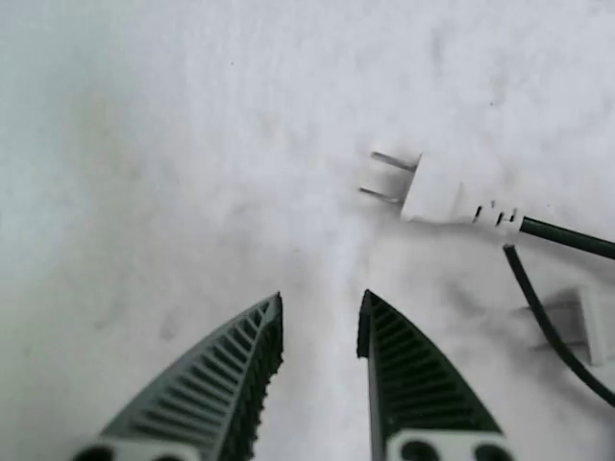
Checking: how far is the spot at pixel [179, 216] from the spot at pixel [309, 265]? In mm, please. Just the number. 47
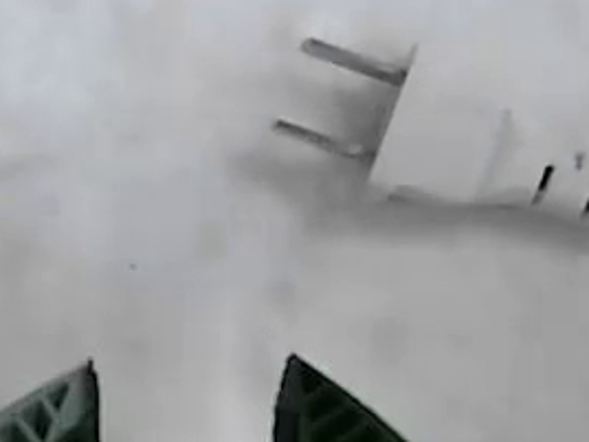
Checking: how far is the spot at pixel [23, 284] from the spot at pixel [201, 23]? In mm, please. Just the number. 45
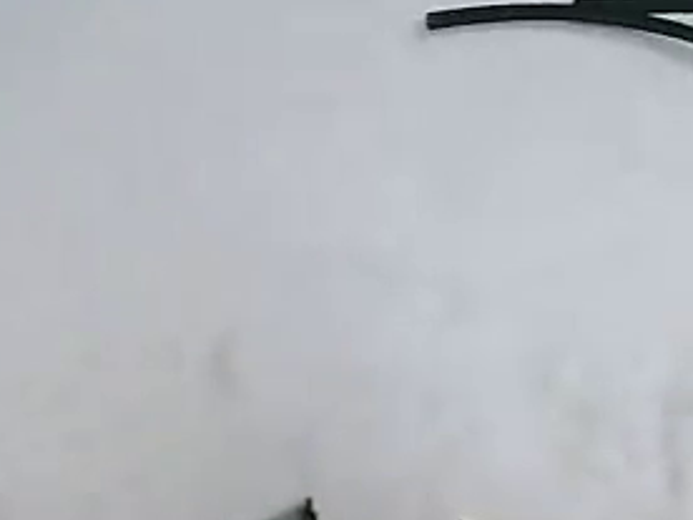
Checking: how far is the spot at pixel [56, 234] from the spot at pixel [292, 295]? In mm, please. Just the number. 51
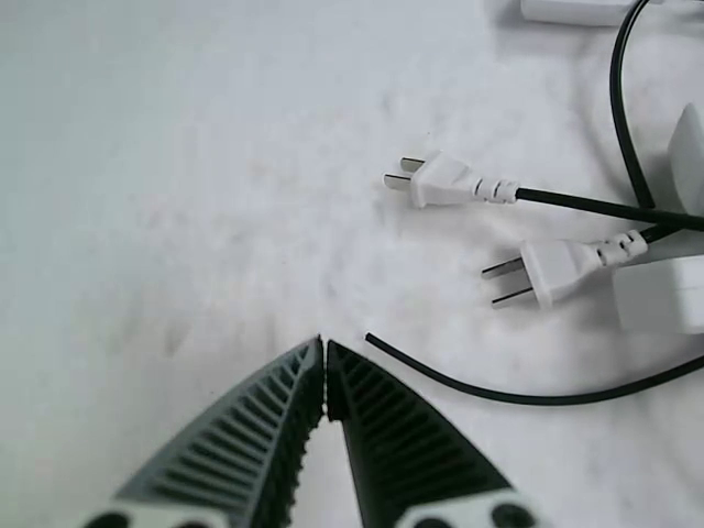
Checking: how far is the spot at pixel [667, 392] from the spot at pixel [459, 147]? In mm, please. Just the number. 103
